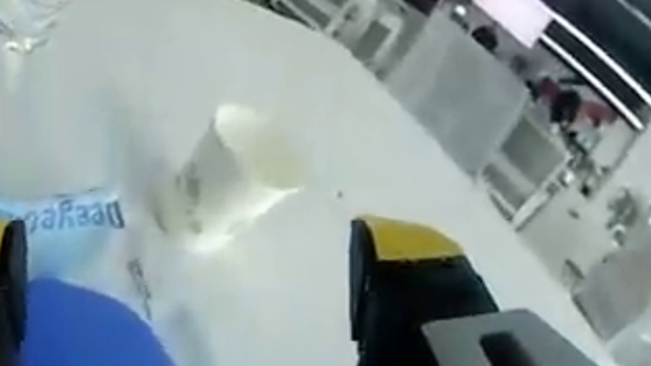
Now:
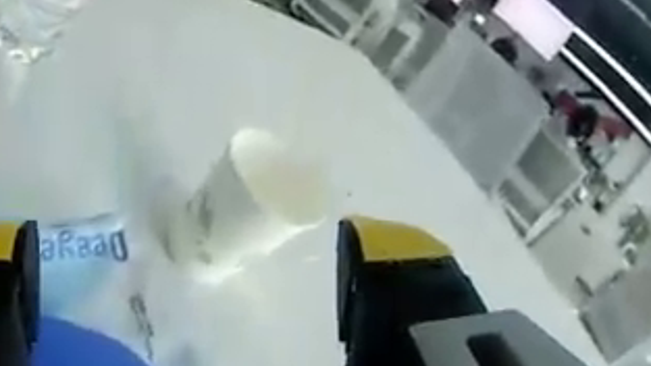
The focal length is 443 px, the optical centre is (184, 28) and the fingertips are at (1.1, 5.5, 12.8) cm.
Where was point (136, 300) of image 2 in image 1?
[133, 264]
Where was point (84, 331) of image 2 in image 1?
[86, 292]
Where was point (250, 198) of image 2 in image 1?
[234, 166]
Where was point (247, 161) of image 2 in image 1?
[230, 133]
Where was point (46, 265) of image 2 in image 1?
[48, 233]
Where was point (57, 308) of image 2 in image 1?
[58, 272]
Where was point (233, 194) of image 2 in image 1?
[219, 163]
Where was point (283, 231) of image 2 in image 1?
[268, 196]
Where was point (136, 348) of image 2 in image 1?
[135, 307]
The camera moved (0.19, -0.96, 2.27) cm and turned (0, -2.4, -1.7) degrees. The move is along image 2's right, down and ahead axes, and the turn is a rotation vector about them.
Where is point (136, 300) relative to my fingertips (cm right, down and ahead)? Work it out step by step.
Match in image 1: (133, 264)
Lens distortion: too large to triangulate
Depth ~ 18.7 cm
Right of the camera ~ -2.4 cm
Down from the camera ~ 13.4 cm
From the fingertips = (right, down, depth) - fingertips = (-2.4, 13.4, 18.7) - (1.1, 5.5, 12.8) = (-3.5, 7.9, 5.9) cm
Between the fingers? no
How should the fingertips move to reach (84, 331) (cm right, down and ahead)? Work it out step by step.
Match in image 1: (86, 292)
Lens distortion: too large to triangulate
Depth ~ 15.9 cm
Right of the camera ~ -4.4 cm
Down from the camera ~ 13.5 cm
From the fingertips = (right, down, depth) - fingertips = (-4.4, 13.5, 15.9) - (1.1, 5.5, 12.8) = (-5.5, 8.0, 3.1) cm
Between the fingers? no
